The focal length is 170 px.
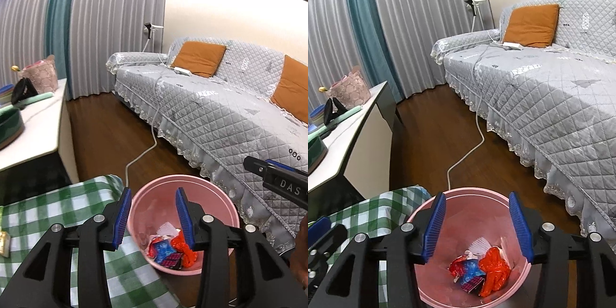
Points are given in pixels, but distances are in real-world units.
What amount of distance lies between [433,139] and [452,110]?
1.239 feet

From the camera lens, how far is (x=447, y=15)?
152.2cm

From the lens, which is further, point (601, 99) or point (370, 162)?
point (370, 162)

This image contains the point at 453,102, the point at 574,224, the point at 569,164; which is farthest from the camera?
the point at 453,102

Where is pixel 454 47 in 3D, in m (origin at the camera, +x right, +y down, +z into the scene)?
(-0.095, -1.007, 1.332)

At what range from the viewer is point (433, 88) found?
2.040 metres

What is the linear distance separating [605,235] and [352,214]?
0.626 m

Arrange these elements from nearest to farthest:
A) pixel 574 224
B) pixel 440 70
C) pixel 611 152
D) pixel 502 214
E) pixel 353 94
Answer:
1. pixel 611 152
2. pixel 502 214
3. pixel 574 224
4. pixel 353 94
5. pixel 440 70

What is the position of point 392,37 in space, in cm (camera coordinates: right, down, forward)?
(-86.7, -137.7, 149.2)

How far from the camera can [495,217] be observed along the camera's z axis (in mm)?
348

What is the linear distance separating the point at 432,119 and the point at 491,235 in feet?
3.565

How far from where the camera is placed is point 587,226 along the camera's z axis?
32.7cm

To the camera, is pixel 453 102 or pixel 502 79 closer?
pixel 502 79

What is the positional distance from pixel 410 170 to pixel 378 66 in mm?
1491

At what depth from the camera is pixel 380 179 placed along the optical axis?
51.4cm

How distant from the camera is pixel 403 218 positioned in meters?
0.338

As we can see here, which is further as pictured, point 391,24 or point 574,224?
point 391,24

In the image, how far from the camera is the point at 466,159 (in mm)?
849

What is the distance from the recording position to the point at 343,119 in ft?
2.027

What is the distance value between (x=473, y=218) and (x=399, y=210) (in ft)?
0.575

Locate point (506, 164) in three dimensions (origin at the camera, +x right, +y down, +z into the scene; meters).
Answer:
(0.206, 0.050, 0.750)

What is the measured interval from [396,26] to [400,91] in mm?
866

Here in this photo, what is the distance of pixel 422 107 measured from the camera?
5.251ft
